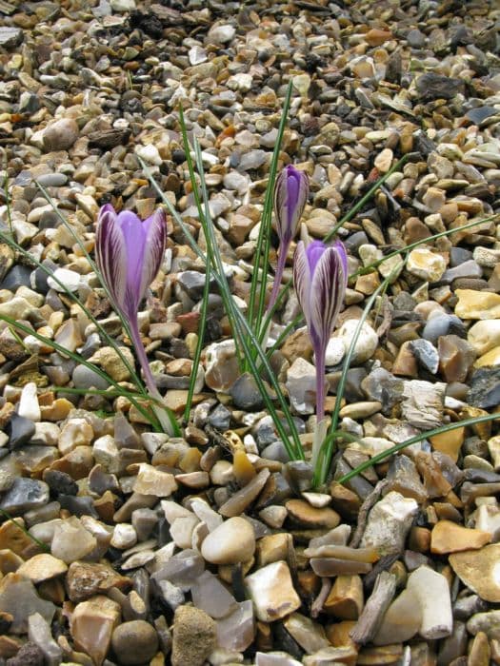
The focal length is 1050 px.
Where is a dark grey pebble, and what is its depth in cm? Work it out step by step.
Location: (443, 327)
Edges: (422, 331), (463, 323)
Apparent size = √((463 − 422)² + (331 − 323)²) = 42 px
Actual size ≈ 1.9 cm
Depth = focal length × actual size ÷ apparent size = 1050 × 1.9 ÷ 42 = 47.5 cm
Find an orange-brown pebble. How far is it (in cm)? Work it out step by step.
Location: (456, 538)
Edges: (430, 538), (490, 538)
Apparent size = 490 − 430 = 60 px
Actual size ≈ 2.2 cm
Depth = focal length × actual size ÷ apparent size = 1050 × 2.2 ÷ 60 = 38.5 cm
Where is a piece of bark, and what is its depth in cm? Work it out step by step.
Location: (374, 608)
Edges: (358, 642), (391, 574)
Apparent size = √((391 − 358)² + (642 − 574)²) = 76 px
Actual size ≈ 2.6 cm
Depth = focal length × actual size ÷ apparent size = 1050 × 2.6 ÷ 76 = 35.9 cm
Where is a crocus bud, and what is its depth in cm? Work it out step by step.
Location: (131, 274)
Edges: (122, 211), (168, 432)
Apparent size = √((168 − 122)² + (432 − 211)²) = 226 px
Actual size ≈ 8.1 cm
Depth = focal length × actual size ÷ apparent size = 1050 × 8.1 ÷ 226 = 37.6 cm
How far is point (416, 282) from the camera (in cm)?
52.3
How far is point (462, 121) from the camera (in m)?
0.654
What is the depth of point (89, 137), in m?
0.638
